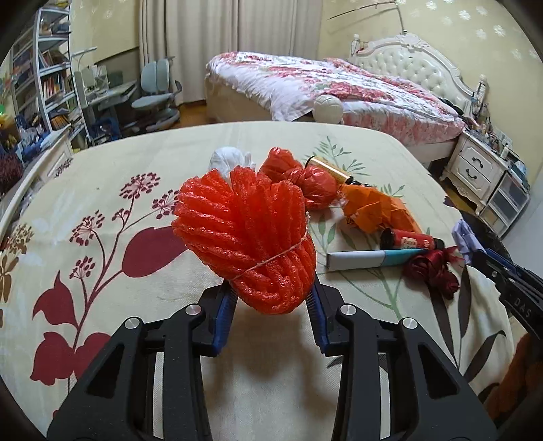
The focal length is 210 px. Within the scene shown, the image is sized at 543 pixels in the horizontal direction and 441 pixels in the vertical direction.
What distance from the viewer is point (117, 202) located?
0.641 ft

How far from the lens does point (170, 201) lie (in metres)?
0.198

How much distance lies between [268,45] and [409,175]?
9.622ft

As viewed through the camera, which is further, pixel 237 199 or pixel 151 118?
pixel 151 118

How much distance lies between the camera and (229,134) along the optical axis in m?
0.309

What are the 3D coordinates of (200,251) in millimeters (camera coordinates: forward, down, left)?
(84, 14, 31)

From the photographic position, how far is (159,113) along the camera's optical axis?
1927 mm

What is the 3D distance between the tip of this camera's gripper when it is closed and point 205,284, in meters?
0.050

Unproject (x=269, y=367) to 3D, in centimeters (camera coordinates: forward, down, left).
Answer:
(10.3, 8.9, 0.2)

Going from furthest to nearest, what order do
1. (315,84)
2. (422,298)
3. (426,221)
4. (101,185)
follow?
(315,84), (101,185), (426,221), (422,298)

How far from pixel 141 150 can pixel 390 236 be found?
0.359 metres

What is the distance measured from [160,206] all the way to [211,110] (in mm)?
2117

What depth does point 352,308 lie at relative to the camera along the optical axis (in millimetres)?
76

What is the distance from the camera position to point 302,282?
0.088 meters

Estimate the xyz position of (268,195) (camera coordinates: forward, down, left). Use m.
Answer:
(0.090, -0.010, 0.001)

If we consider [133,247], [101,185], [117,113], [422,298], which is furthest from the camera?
[117,113]

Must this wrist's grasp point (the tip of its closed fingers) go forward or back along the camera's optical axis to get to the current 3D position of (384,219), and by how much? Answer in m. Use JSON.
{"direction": "forward", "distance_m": 0.037}

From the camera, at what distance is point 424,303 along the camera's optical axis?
0.427 feet

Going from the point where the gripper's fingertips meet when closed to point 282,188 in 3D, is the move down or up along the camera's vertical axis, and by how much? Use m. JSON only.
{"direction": "up", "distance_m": 0.049}

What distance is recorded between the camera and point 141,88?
1.763 metres

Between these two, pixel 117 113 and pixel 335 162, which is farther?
pixel 117 113

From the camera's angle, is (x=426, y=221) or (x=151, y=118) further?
(x=151, y=118)

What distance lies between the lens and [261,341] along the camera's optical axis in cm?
11.5

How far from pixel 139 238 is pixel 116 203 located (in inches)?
3.05

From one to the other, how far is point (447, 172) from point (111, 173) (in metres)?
2.183

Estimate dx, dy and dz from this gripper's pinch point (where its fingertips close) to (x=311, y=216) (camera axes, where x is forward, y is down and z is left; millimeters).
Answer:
(60, -37, -36)

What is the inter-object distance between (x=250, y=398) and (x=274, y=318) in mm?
56
